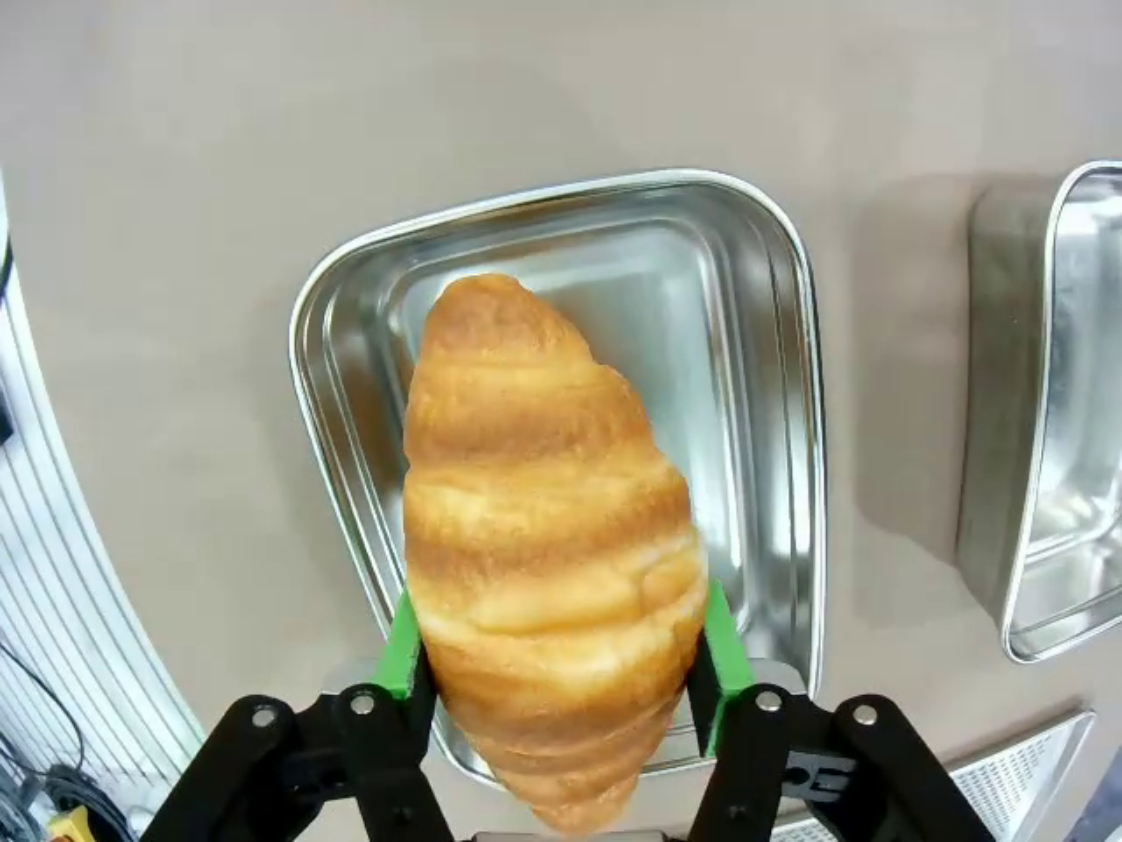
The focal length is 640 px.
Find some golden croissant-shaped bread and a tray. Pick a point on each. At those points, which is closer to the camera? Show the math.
Golden croissant-shaped bread: at (554, 553), depth ≈ 10.4 cm
Tray: at (1019, 395), depth ≈ 16.5 cm
Compare the depths: 10.4 < 16.5
Closer to the camera: golden croissant-shaped bread
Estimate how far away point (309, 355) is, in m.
0.149
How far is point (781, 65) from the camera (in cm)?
17.0
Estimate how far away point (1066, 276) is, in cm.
19.0
